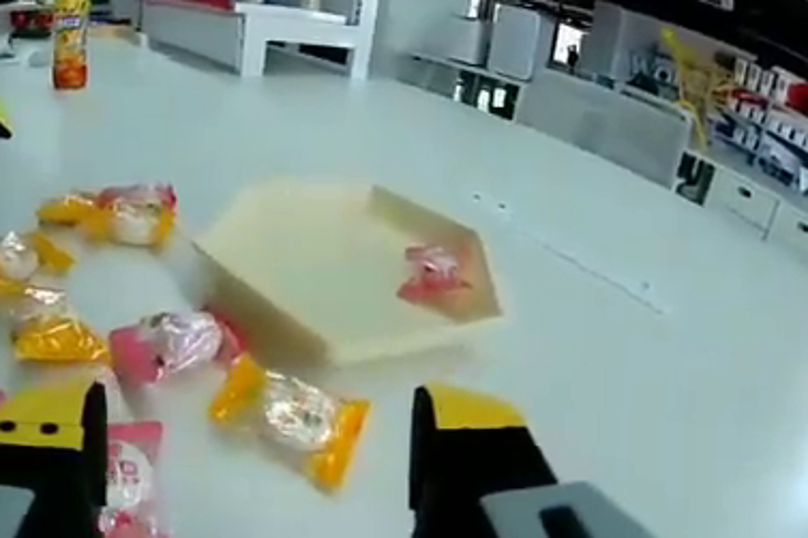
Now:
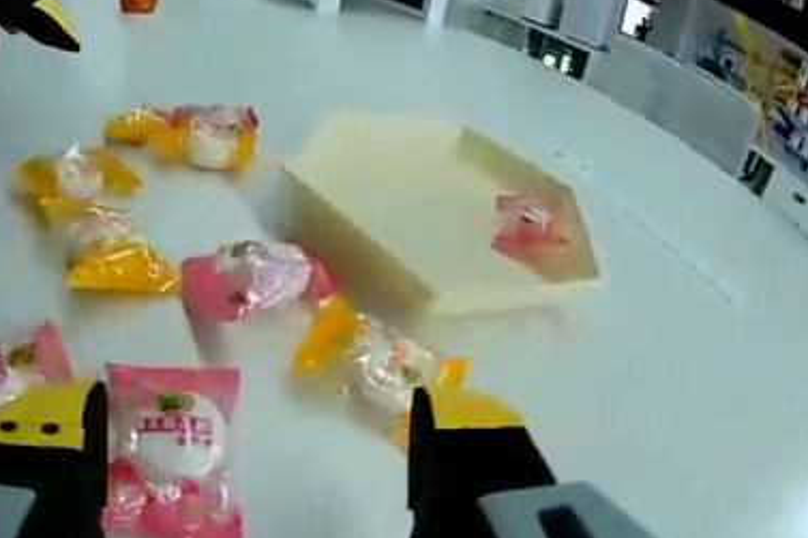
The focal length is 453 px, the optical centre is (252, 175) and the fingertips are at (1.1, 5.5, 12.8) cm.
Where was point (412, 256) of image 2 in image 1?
[315, 314]
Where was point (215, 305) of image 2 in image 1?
[139, 369]
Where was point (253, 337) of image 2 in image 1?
[171, 395]
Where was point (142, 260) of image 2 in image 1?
[74, 333]
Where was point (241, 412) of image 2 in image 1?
[164, 457]
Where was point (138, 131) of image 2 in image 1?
[68, 214]
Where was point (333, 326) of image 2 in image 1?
[243, 382]
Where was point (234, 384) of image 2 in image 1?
[157, 434]
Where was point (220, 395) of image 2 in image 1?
[145, 442]
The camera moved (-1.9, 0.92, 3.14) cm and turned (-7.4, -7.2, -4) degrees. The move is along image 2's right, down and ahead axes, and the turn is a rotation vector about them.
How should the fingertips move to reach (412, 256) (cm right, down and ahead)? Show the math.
Match in image 1: (315, 314)
Lens distortion: too large to triangulate
Depth ≈ 24.0 cm
Right of the camera ≈ 9.0 cm
Down from the camera ≈ 4.5 cm
From the fingertips = (right, down, depth) − fingertips = (9.0, 4.5, 24.0) − (1.1, 5.5, 12.8) = (7.9, -1.0, 11.2) cm
Between the fingers? no
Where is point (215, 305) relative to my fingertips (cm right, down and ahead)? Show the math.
Match in image 1: (139, 369)
Lens distortion: too large to triangulate
Depth ≈ 18.7 cm
Right of the camera ≈ -1.6 cm
Down from the camera ≈ 5.5 cm
From the fingertips = (right, down, depth) − fingertips = (-1.6, 5.5, 18.7) − (1.1, 5.5, 12.8) = (-2.7, 0.0, 5.9) cm
Between the fingers? no
